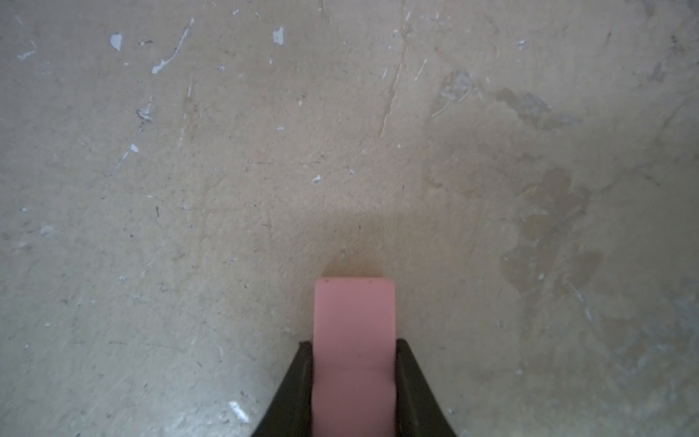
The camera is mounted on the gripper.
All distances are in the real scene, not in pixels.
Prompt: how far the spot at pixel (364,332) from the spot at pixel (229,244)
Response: approx 64 mm

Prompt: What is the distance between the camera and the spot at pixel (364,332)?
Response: About 86 mm from the camera.

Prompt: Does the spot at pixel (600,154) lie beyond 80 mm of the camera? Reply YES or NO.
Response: YES.

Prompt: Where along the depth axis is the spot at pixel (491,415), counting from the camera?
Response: I'd estimate 101 mm.

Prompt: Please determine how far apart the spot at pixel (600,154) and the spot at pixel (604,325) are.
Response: Straight line: 74 mm.

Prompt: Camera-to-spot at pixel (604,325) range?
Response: The depth is 108 mm.

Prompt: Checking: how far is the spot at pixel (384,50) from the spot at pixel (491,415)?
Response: They're about 157 mm apart.

